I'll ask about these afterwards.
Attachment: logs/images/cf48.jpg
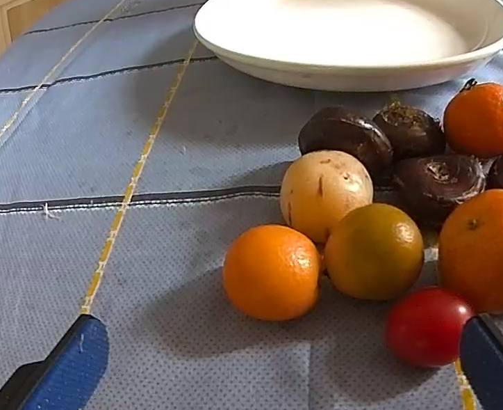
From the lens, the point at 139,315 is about 17 centimeters away.
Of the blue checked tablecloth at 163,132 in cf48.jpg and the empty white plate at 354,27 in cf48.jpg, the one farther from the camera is the empty white plate.
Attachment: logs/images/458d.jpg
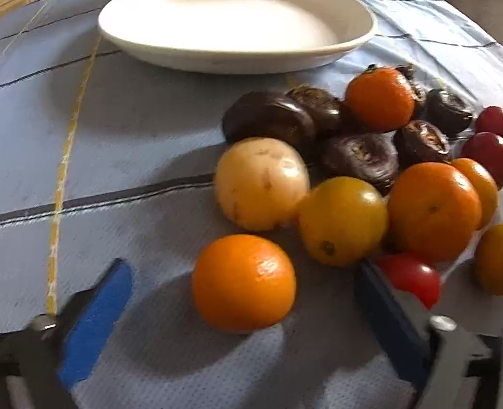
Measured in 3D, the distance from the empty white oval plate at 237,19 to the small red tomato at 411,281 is 27 centimeters.
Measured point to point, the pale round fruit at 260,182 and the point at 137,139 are 9 centimeters apart.
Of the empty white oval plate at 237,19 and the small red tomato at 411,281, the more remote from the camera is the empty white oval plate.
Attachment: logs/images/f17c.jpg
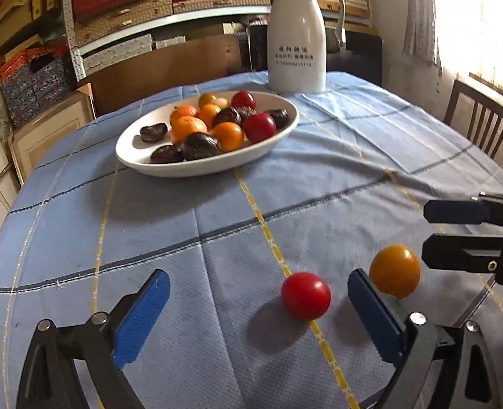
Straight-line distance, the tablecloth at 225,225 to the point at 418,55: 153 centimeters.
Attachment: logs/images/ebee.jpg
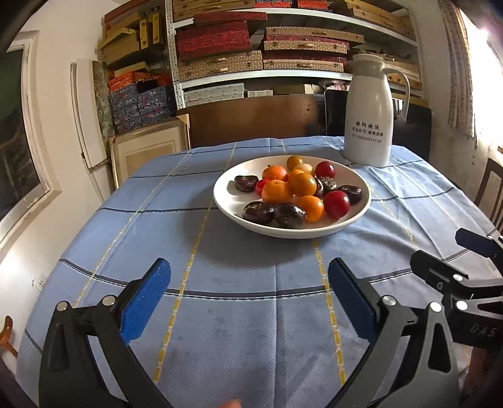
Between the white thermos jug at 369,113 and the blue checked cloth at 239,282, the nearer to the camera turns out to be the blue checked cloth.
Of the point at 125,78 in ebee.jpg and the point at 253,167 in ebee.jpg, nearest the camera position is the point at 253,167 in ebee.jpg.
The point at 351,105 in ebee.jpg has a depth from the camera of 38 centimeters.
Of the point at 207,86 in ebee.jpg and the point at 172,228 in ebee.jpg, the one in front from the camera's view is the point at 172,228 in ebee.jpg.
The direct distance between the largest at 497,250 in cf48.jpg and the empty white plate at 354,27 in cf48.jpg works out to 26 centimeters.
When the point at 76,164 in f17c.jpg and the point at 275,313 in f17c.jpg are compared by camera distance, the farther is the point at 76,164 in f17c.jpg.
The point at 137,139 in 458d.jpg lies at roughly 16 centimeters from the camera.
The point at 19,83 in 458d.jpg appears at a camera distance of 20 centimeters.
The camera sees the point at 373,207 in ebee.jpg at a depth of 28 centimeters.
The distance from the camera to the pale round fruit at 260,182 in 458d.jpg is 11 centimeters.
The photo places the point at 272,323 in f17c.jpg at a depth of 13 centimeters.
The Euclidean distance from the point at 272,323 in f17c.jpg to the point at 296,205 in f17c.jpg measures 11 centimeters.
